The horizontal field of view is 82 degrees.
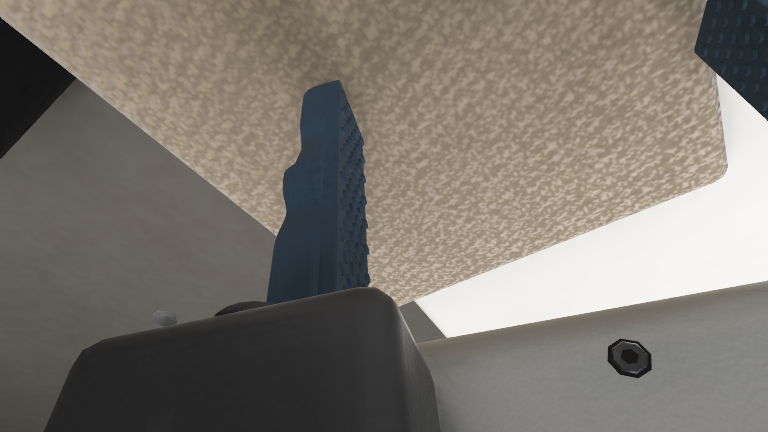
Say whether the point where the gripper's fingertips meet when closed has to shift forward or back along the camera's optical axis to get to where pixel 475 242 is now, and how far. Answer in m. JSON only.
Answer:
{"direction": "forward", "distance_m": 0.072}

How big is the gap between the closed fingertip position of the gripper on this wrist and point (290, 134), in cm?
3.7

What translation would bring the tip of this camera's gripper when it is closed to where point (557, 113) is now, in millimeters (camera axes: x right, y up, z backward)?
(70, 4, -25)

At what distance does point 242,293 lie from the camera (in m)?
1.680

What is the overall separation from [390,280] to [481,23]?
0.426 feet

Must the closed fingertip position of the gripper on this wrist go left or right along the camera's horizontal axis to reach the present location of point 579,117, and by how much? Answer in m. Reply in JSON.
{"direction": "right", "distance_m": 0.079}

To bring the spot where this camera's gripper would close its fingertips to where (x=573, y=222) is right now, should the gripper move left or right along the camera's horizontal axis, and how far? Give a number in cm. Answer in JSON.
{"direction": "right", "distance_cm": 9.3}

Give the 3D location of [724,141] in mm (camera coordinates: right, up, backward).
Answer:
(132, 29, -173)

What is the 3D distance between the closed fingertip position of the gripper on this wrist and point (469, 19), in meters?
0.044

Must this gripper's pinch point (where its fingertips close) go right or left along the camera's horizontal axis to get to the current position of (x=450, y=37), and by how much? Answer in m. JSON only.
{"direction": "right", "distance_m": 0.029}

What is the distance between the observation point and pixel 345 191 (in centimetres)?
9.9

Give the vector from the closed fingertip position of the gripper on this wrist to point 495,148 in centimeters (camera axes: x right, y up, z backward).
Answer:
(5.1, -0.7, -3.5)

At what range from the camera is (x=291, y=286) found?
80 millimetres

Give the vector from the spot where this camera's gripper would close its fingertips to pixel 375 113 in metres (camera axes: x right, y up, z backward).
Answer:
(0.006, 0.004, -0.022)

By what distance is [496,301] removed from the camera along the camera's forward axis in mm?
265

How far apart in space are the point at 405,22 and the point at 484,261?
122 mm

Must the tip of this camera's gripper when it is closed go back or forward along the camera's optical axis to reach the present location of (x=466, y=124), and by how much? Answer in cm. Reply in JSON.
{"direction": "forward", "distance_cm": 2.7}

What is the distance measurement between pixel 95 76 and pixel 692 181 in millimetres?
225

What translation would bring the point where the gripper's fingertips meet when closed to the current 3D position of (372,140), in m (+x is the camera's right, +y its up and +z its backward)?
(0.005, -0.004, -0.030)

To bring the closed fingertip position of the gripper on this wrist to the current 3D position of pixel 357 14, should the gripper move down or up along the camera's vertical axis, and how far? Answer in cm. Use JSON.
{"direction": "up", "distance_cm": 2.8}
